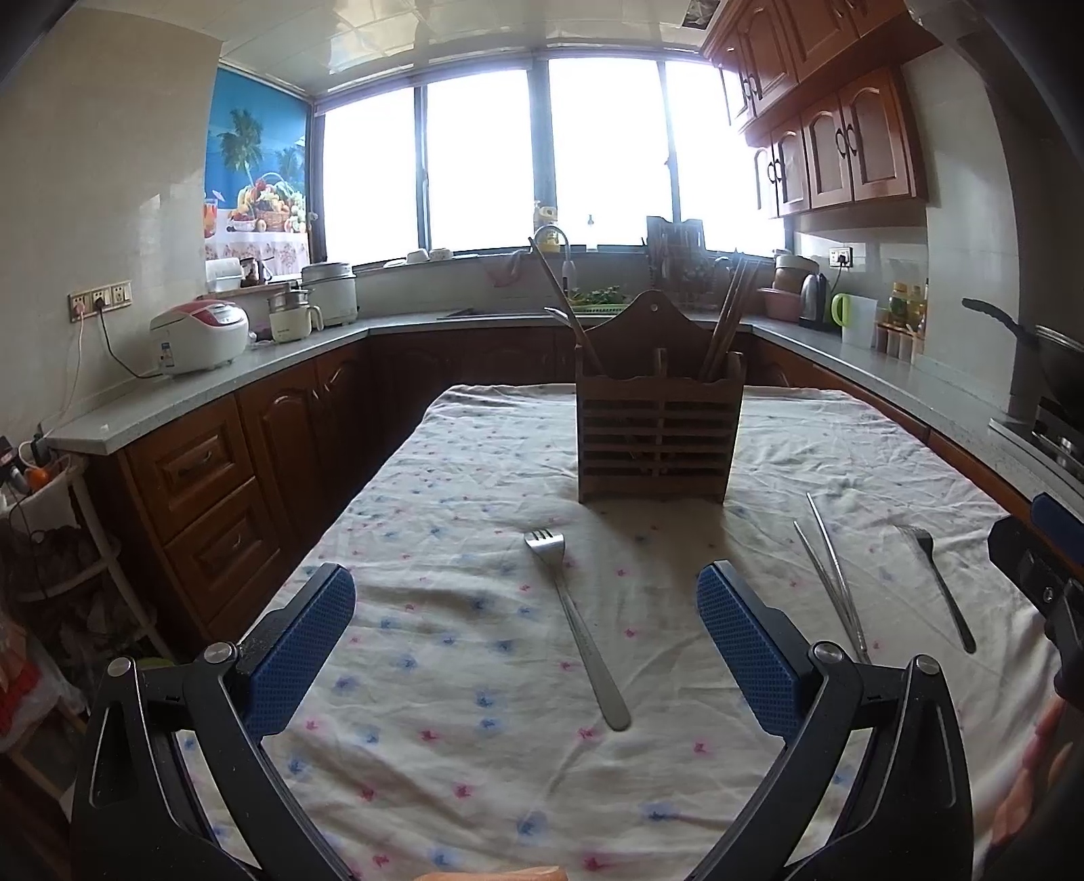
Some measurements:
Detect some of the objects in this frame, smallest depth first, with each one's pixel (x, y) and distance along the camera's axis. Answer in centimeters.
1. metal chopsticks: [841, 598]; 21.9 cm
2. silver fork: [549, 547]; 29.6 cm
3. wooden utensil holder: [655, 436]; 34.5 cm
4. white rice cooker: [198, 335]; 89.0 cm
5. electric kettle: [814, 314]; 124.4 cm
6. white electric pot: [293, 318]; 132.6 cm
7. white rice cooker: [330, 287]; 162.9 cm

